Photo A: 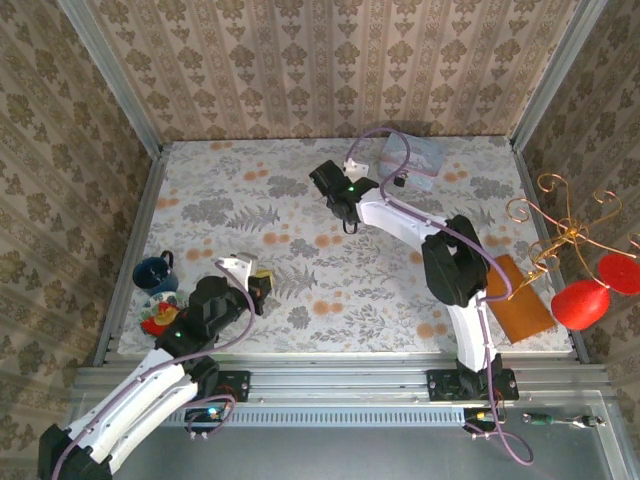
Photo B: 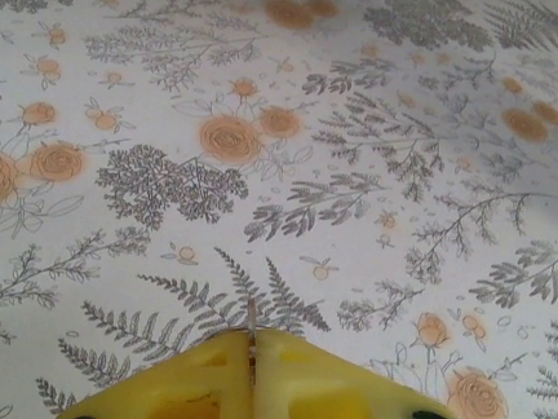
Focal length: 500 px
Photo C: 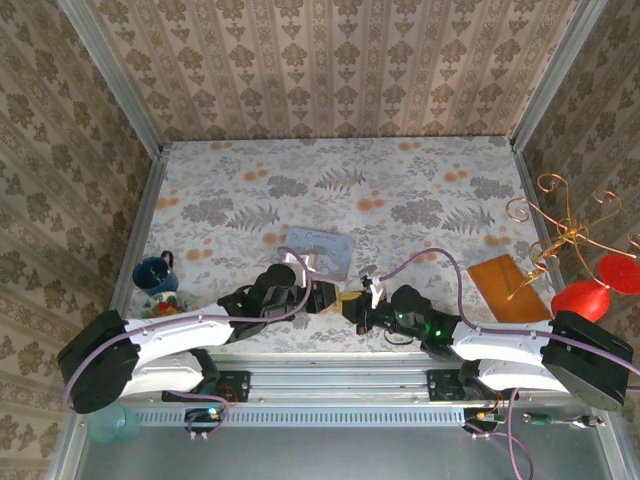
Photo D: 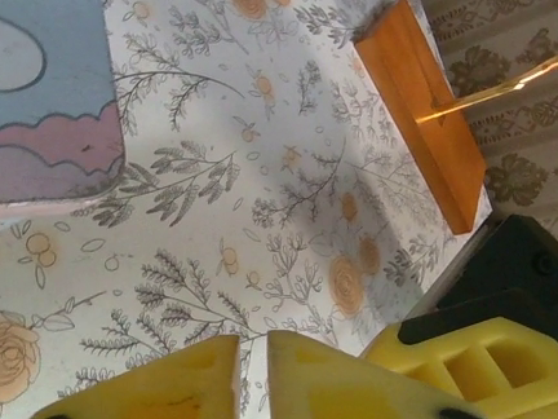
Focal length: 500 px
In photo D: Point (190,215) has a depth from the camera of 244 mm.
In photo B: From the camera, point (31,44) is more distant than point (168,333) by 86 mm.
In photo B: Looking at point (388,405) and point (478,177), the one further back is point (478,177).
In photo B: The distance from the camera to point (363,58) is 421 mm.
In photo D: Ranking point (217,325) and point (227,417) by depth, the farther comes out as point (217,325).
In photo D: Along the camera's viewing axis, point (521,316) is 122 mm out.
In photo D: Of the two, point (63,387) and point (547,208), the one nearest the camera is point (63,387).
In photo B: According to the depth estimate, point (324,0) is 466 mm from the camera.
